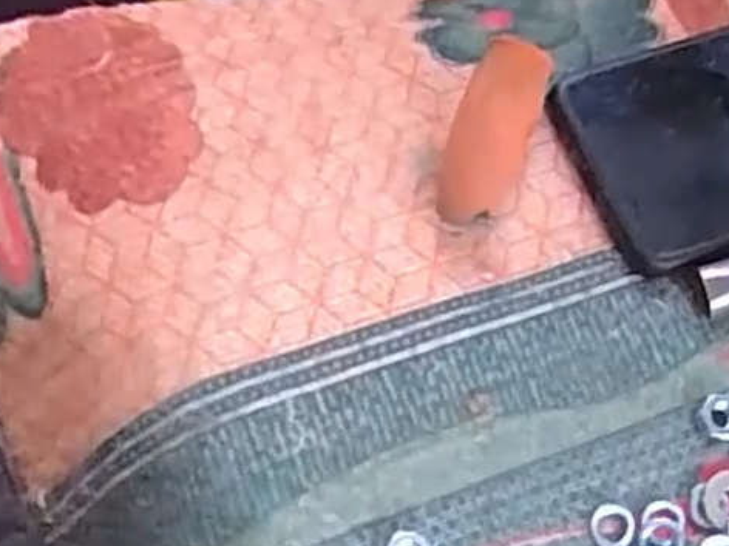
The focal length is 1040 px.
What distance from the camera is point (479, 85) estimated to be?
1.111ft

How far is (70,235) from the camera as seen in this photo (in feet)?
1.106

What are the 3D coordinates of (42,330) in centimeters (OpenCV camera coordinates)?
(-9.9, 1.8, 34.0)

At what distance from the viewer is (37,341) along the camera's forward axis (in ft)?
1.117

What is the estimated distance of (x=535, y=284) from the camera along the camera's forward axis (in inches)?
12.80

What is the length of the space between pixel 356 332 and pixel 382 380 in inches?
0.67

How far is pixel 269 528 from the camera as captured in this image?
11.41 inches

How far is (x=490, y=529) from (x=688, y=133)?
0.146 m

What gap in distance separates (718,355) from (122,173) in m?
0.196

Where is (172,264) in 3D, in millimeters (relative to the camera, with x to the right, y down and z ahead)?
(-57, -2, 322)

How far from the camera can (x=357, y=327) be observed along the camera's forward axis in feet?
1.038

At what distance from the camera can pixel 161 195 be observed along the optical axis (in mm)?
335

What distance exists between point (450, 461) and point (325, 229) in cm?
8.3

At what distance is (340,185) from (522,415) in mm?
93

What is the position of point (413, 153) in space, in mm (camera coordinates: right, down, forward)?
(16, -39, 340)

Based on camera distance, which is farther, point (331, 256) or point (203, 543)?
point (331, 256)

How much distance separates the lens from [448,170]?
13.01 inches

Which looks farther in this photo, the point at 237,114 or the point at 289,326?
the point at 237,114

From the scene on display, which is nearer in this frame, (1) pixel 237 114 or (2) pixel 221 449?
(2) pixel 221 449

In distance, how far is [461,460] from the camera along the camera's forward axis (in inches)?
11.87

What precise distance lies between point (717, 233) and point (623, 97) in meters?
0.057
